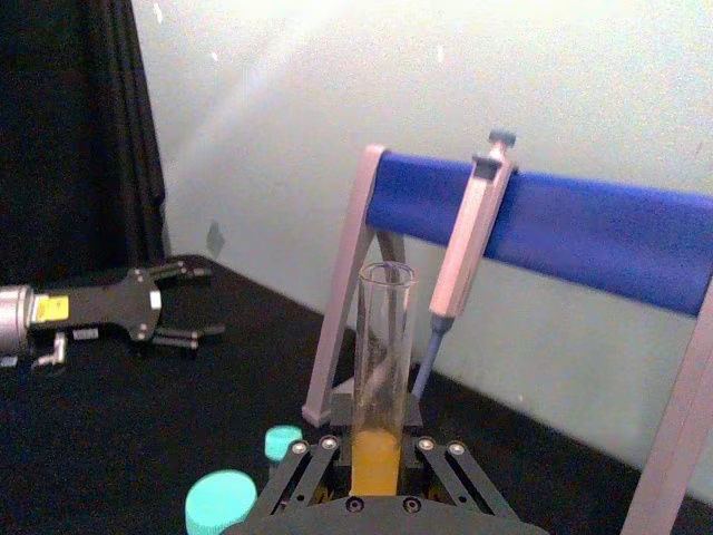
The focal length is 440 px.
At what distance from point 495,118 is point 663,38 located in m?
0.14

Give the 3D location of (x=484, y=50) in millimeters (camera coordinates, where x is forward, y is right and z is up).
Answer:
(417, 125, 208)

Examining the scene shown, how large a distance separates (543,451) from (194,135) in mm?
753

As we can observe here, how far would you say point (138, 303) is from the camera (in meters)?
0.38

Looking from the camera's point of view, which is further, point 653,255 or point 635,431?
point 635,431

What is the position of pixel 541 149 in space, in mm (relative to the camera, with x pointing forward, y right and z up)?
(403, 174, 109)

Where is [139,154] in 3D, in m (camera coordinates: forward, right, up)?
(0.903, -0.444, 0.235)

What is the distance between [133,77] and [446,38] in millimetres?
700

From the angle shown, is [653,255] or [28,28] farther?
[28,28]

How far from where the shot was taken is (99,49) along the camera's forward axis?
2.758ft

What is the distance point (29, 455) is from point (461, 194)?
0.44m

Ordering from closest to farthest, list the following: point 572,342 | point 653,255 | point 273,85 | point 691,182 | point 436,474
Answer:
1. point 436,474
2. point 653,255
3. point 691,182
4. point 572,342
5. point 273,85

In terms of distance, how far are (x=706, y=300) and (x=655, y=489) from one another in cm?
11.4

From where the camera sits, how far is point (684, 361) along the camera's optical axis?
0.24 m

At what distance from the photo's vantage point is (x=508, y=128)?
1.375 ft

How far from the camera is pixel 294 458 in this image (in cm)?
12.8

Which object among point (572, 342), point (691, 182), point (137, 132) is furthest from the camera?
point (137, 132)

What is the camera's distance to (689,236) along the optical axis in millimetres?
245

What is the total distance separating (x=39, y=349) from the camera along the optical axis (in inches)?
13.87

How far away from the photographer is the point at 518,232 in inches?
12.30

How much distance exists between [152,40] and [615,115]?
831mm

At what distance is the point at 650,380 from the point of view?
387 millimetres

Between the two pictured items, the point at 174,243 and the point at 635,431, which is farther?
the point at 174,243
